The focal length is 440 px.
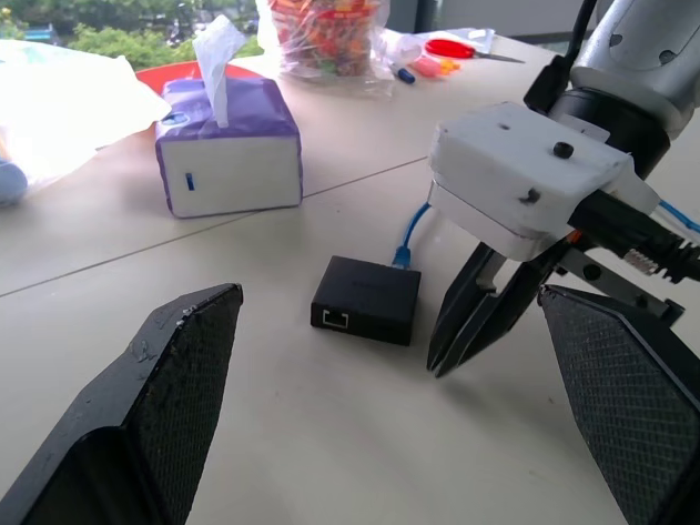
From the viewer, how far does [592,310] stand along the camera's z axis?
0.081 metres

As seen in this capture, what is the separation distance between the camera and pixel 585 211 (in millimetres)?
120

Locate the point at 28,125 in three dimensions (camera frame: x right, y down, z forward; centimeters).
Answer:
(-23.5, -10.0, 31.3)

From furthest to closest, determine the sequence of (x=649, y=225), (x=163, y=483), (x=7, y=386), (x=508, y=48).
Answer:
1. (x=508, y=48)
2. (x=7, y=386)
3. (x=649, y=225)
4. (x=163, y=483)

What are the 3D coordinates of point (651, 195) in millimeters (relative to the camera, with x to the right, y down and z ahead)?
(105, -23, 149)

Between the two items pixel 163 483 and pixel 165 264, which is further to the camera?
pixel 165 264

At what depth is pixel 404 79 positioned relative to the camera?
0.534 m

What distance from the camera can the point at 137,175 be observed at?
337 mm

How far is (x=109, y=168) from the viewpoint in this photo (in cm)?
34.1

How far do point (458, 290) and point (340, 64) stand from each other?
0.403 meters

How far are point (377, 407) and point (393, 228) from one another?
0.472 ft

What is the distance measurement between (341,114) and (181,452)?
42.0 cm

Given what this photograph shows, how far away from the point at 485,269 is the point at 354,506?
10.8 centimetres

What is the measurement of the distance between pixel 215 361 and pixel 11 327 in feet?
0.648

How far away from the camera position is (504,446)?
18.0cm

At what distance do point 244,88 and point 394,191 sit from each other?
135 millimetres

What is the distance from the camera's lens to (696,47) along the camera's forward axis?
15.2 centimetres

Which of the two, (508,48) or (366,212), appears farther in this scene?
(508,48)

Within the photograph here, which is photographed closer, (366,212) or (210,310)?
(210,310)

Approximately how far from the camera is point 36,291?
238mm

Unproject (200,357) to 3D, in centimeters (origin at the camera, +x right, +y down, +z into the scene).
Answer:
(-2.6, 1.7, 7.6)

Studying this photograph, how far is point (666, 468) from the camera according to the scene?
0.197 feet

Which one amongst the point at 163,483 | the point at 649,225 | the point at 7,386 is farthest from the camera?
the point at 7,386
